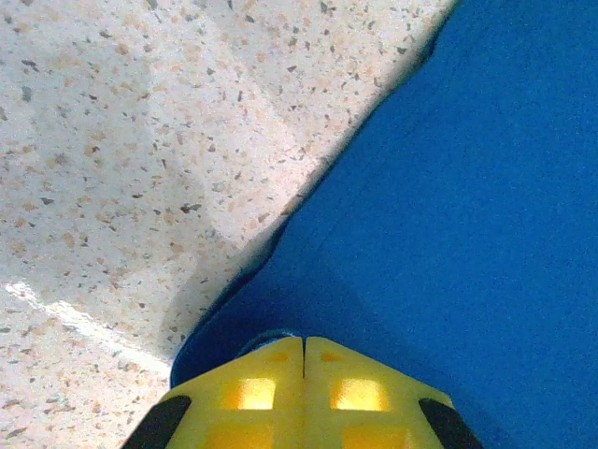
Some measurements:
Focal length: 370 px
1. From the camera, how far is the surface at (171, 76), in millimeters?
Approx. 104 millimeters.
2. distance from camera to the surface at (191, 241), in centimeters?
Approx. 12.1 centimeters.
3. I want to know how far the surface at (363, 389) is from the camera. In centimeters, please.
Approx. 7.0 centimeters.
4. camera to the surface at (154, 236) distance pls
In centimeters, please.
Approx. 11.5 centimeters.
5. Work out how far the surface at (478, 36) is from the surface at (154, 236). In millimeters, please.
Approx. 149 millimeters.
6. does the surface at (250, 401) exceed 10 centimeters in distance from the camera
No.
